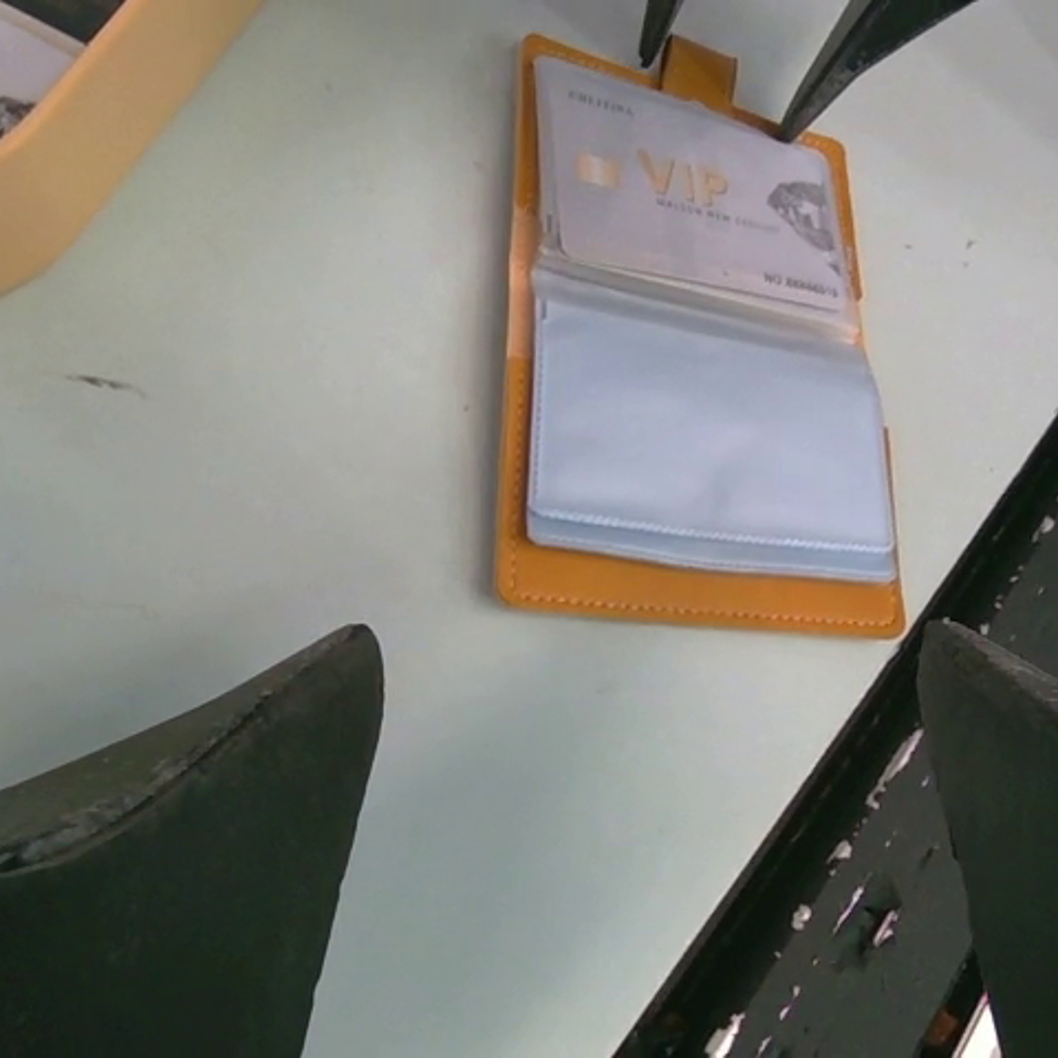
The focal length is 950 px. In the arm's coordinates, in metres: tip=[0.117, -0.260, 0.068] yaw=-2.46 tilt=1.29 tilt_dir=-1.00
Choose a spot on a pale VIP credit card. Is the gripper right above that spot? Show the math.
Pale VIP credit card: at (691, 199)
Where the gripper would land: (547, 718)
Offset right in the picture ≈ 0.029 m
Offset up in the picture ≈ 0.135 m
Picture right, in the arm's axes = (cos(yaw), sin(yaw)) = (cos(-2.46), sin(-2.46)) = (-0.777, -0.630)
Picture up, in the arm's axes = (-sin(yaw), cos(yaw)) = (0.630, -0.777)
Move = offset right × picture right + offset up × picture up = 0.029 × (-0.777, -0.630) + 0.135 × (0.630, -0.777) = (0.063, -0.123) m
Target = tip + move = (0.117, -0.260) + (0.063, -0.123) = (0.180, -0.383) m
Length of the move = √(0.063² + (-0.123)²) = 0.138 m
Lined up (within 0.02 m)? 0.138 ≥ 0.02, so no
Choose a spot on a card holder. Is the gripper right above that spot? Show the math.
Card holder: at (554, 578)
Where the gripper would land: (547, 718)
Offset right in the picture ≈ -0.001 m
Offset up in the picture ≈ 0.029 m
Picture right, in the arm's axes = (cos(yaw), sin(yaw)) = (cos(-2.46), sin(-2.46)) = (-0.777, -0.630)
Picture up, in the arm's axes = (-sin(yaw), cos(yaw)) = (0.630, -0.777)
Move = offset right × picture right + offset up × picture up = -0.001 × (-0.777, -0.630) + 0.029 × (0.630, -0.777) = (0.019, -0.022) m
Target = tip + move = (0.117, -0.260) + (0.019, -0.022) = (0.136, -0.282) m
Length of the move = √(0.019² + (-0.022)²) = 0.029 m
Lined up (within 0.02 m)? 0.029 ≥ 0.02, so no
